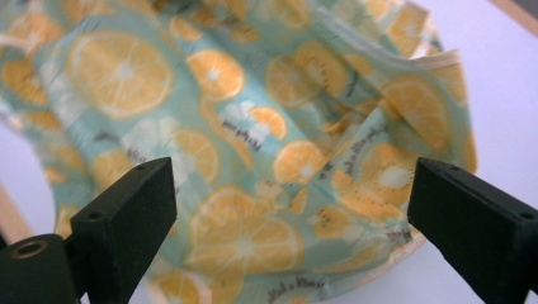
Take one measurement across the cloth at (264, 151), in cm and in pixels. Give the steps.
Physical size ≈ 23.5 cm
Edges: (36, 151), (473, 151)
Apparent size = 473 - 36 = 437 px
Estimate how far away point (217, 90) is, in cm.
21.9
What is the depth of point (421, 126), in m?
0.165
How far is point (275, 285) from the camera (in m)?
0.160
